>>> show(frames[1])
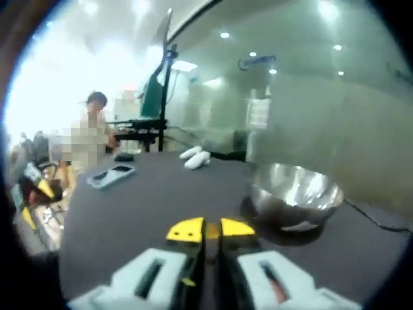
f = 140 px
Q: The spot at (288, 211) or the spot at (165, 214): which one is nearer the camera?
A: spot at (288, 211)
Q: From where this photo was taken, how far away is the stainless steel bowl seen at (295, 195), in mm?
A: 251
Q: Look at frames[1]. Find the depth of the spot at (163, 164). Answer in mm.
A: 508
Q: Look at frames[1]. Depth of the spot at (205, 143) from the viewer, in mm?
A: 982
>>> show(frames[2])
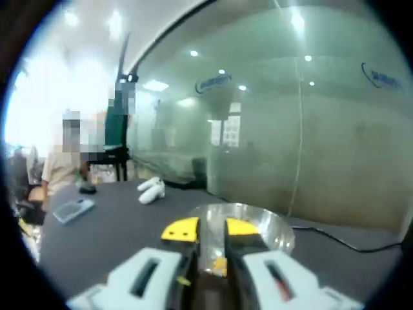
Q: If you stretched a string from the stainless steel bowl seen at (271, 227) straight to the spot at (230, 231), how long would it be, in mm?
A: 172
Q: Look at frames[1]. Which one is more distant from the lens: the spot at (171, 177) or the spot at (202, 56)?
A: spot at (202, 56)
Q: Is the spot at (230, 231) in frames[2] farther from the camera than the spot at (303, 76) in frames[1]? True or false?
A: false
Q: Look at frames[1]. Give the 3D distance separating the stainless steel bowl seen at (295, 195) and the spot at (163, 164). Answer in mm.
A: 456
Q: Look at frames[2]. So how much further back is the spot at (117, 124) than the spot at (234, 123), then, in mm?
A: 126
